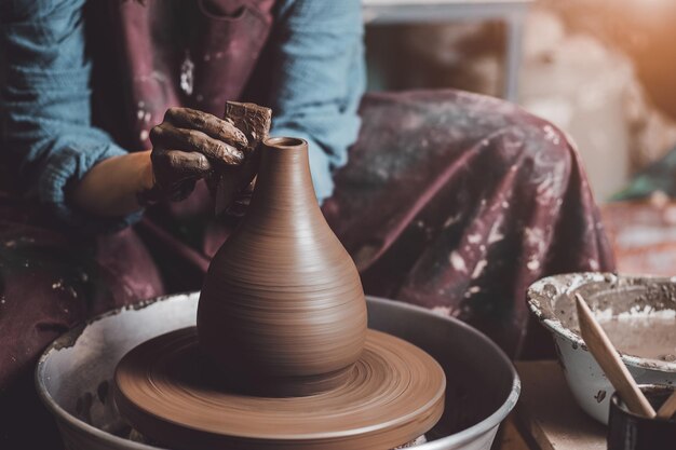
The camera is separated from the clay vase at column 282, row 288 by 121 cm.
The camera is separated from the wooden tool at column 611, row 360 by 114 cm.
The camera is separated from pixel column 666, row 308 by 146 cm.
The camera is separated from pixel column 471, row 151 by 159 cm.
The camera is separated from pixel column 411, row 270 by 158 cm.
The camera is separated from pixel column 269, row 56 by 165 cm.
